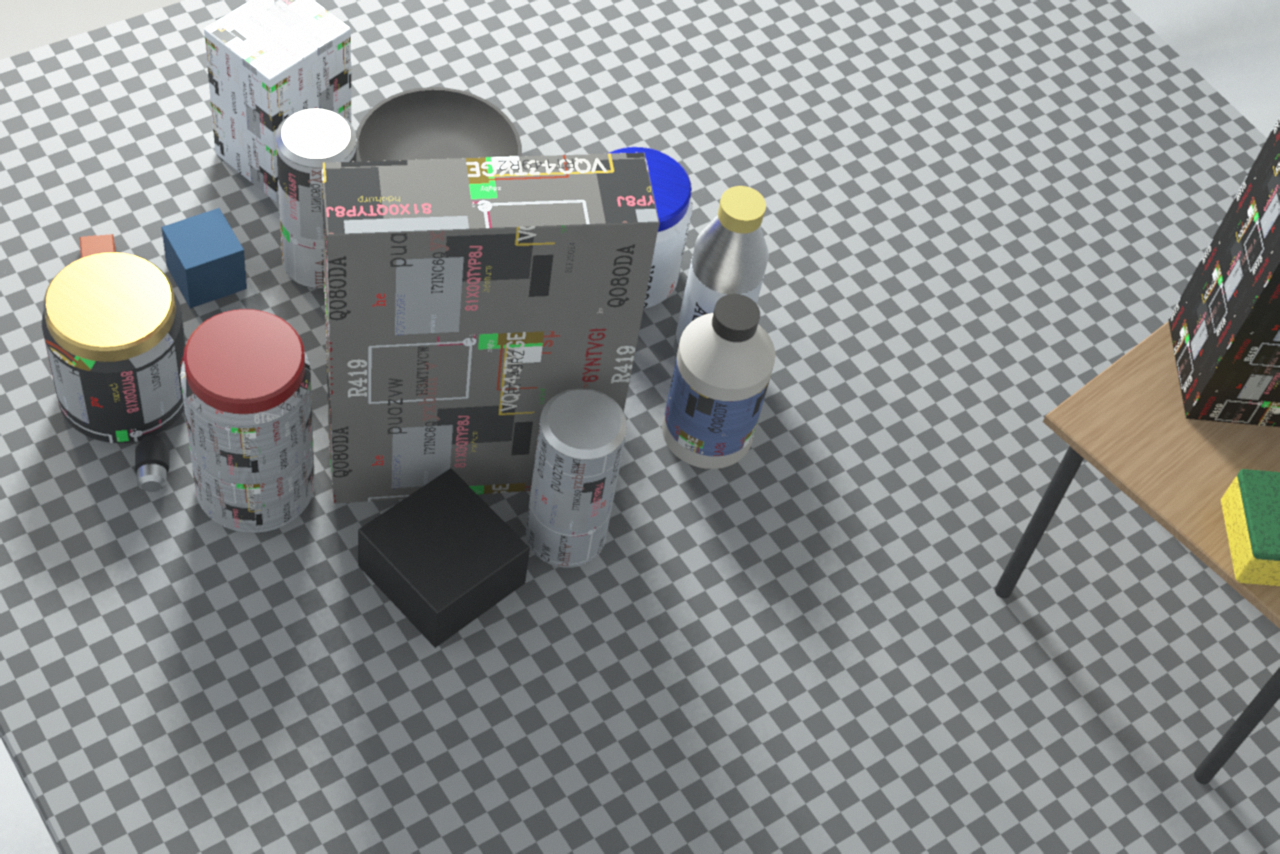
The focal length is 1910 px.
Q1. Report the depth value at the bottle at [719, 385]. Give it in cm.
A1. Roughly 123.8 centimetres from the viewpoint.

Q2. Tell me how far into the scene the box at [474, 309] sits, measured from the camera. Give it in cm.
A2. The box at [474, 309] sits about 111.5 centimetres away.

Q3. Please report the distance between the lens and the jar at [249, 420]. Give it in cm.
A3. About 113.7 centimetres.

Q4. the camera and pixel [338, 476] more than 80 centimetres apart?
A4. Yes

